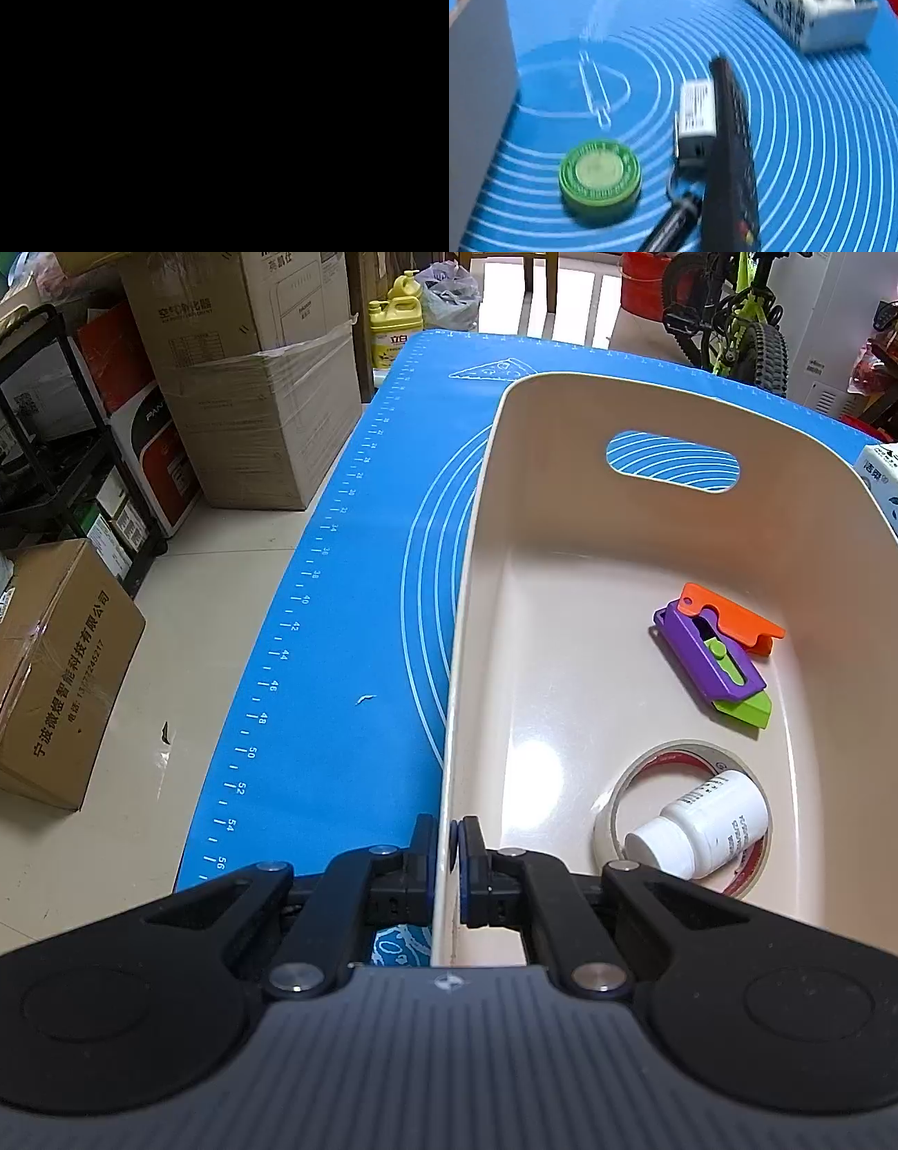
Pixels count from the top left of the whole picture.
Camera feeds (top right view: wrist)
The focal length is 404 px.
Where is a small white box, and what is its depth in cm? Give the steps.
Location: (697, 119)
Opposite edges: (677, 122), (715, 122)
Apparent size = 715 − 677 = 38 px
Physical size ≈ 2.3 cm
Depth = focal length × physical size ÷ apparent size = 404 × 2.3 ÷ 38 = 24.5 cm
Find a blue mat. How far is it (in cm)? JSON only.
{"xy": [864, 179], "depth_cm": 24.8}
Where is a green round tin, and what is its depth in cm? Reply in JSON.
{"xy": [599, 179], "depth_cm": 23.2}
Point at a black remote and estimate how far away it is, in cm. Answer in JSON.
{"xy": [735, 168], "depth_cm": 20.9}
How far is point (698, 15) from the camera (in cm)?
35.7
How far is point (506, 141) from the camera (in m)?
0.276
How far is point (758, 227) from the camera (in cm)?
22.4
